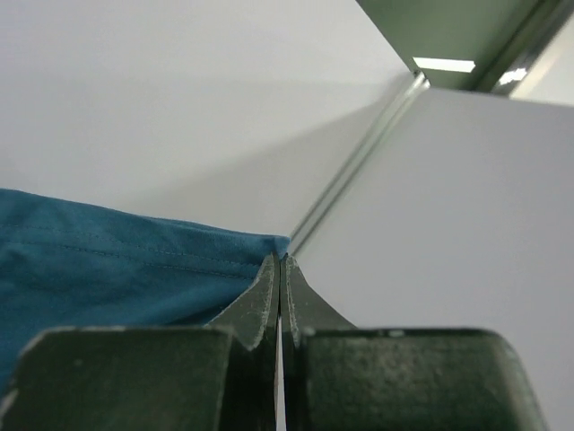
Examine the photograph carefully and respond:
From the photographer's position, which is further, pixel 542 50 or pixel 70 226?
pixel 542 50

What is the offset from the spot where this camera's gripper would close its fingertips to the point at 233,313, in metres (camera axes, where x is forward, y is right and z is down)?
(-0.062, -0.011, 0.004)

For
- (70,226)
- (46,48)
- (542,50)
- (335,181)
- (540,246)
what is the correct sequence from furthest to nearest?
(542,50) → (335,181) → (46,48) → (540,246) → (70,226)

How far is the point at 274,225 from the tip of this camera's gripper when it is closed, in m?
0.518

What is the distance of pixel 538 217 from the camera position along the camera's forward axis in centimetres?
40.8

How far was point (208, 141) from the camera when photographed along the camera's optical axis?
555 millimetres

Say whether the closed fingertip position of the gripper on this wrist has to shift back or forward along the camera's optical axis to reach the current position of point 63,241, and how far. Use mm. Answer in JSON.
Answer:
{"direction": "forward", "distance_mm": 26}

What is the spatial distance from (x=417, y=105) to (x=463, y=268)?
1.077 ft

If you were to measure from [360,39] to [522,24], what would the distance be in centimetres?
56.3

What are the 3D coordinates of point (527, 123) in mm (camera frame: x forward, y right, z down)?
(470, 329, -126)

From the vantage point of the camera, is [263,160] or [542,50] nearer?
[263,160]

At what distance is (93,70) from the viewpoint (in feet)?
1.503

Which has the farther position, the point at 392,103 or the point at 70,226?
the point at 392,103

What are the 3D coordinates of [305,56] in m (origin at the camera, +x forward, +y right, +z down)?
(0.565, 0.033, -0.259)

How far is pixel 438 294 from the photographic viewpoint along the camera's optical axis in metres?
0.453

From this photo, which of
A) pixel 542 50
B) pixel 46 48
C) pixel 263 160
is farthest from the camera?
pixel 542 50

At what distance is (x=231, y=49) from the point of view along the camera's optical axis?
0.518m

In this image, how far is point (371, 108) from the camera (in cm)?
65.1

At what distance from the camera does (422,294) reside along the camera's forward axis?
0.468m

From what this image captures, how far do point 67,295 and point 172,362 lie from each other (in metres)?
0.184

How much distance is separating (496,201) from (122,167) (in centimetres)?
52.3

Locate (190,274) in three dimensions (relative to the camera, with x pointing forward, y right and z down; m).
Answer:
(0.173, -0.047, 0.029)

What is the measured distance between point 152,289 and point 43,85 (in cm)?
41.2

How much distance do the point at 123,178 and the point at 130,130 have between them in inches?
2.84

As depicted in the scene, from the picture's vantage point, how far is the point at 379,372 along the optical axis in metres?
0.031

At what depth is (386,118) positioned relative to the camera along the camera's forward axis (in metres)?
0.651

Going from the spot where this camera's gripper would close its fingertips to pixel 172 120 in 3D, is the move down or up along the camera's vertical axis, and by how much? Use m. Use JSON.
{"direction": "up", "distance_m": 0.163}
